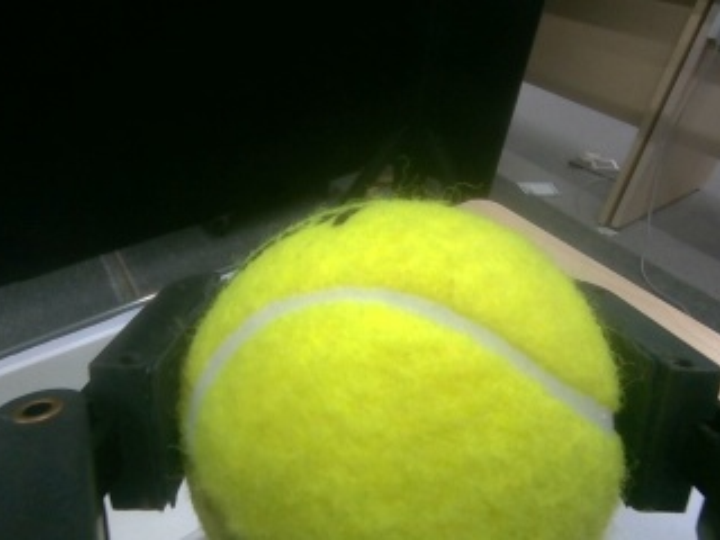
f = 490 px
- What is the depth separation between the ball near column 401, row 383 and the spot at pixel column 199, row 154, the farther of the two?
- Estimated 43.2in.
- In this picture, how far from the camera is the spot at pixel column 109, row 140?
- I'd estimate 39.7in.
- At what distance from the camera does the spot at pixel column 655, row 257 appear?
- Approximately 61.4in.
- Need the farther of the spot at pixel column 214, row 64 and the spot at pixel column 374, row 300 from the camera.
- The spot at pixel column 214, row 64, I'd say.
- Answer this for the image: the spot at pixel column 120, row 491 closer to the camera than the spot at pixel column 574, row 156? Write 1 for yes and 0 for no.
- 1
